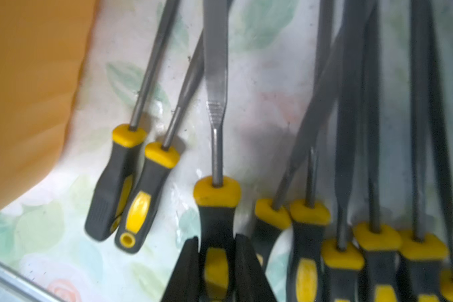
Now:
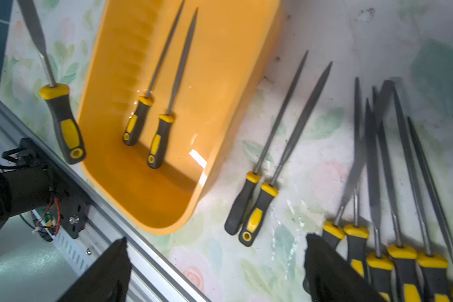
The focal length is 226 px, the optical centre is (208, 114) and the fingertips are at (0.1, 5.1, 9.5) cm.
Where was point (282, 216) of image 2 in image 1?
[189, 195]
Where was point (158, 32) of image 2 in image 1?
out of view
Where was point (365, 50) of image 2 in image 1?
out of view
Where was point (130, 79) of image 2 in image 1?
out of view
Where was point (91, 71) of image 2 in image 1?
out of view
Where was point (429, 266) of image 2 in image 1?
[417, 258]
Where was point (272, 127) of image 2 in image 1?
[160, 31]
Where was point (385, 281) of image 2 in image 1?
[348, 284]
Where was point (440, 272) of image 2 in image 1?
[432, 263]
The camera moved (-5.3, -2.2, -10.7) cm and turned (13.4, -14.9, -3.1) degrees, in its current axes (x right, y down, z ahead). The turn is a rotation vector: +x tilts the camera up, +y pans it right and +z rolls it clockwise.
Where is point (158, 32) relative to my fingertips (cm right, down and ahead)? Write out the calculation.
In image 1: out of view, so can't triangulate
Depth ≈ 26.5 cm
Right of the camera ≈ -5.9 cm
Down from the camera ≈ -9.1 cm
From the fingertips = (right, down, depth) - fingertips = (-5.9, -9.1, 26.5) - (0.1, 5.1, 9.5) = (-6.0, -14.2, 17.0) cm
Between the fingers? no
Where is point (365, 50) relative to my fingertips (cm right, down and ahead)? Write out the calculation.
In image 1: out of view, so can't triangulate
Depth ≈ 18.3 cm
Right of the camera ≈ 12.8 cm
Down from the camera ≈ -4.9 cm
From the fingertips = (right, down, depth) - fingertips = (12.8, -4.9, 18.3) - (0.1, 5.1, 9.5) = (12.7, -10.0, 8.8) cm
Between the fingers? no
